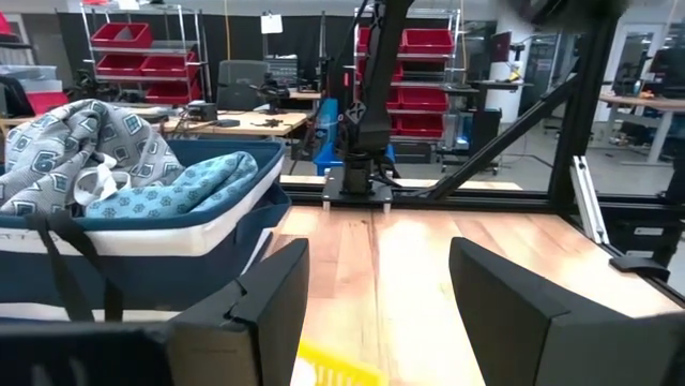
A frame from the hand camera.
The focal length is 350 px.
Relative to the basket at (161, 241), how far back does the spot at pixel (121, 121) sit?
Subtracting the depth of the basket at (161, 241) from that of the spot at pixel (121, 121) gives 12 centimetres.
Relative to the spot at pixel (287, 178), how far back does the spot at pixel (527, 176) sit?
Subtracting the depth of the spot at pixel (287, 178) from that of the spot at pixel (527, 176) gives 274 centimetres.
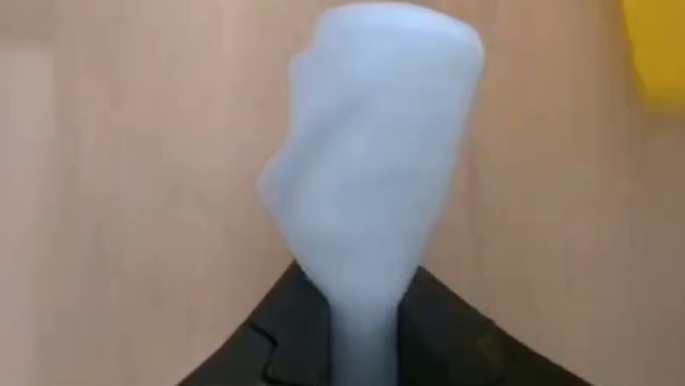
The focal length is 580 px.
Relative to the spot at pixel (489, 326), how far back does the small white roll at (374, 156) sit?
Subtracting the depth of the spot at pixel (489, 326) from that of the small white roll at (374, 156) gives 3 centimetres.
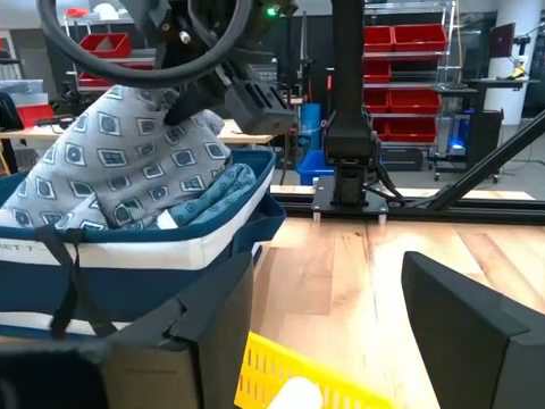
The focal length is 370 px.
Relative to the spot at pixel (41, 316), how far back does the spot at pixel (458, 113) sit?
Subtracting the depth of the spot at pixel (41, 316) from that of the spot at pixel (458, 113) gives 312 centimetres.
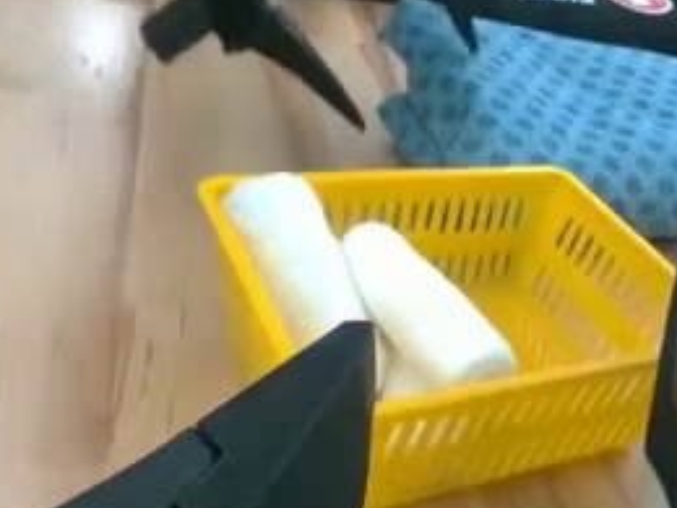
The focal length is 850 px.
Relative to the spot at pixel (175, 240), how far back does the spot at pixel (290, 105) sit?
Subtracting the depth of the spot at pixel (175, 240) from that of the spot at pixel (290, 105) gives 13 centimetres.
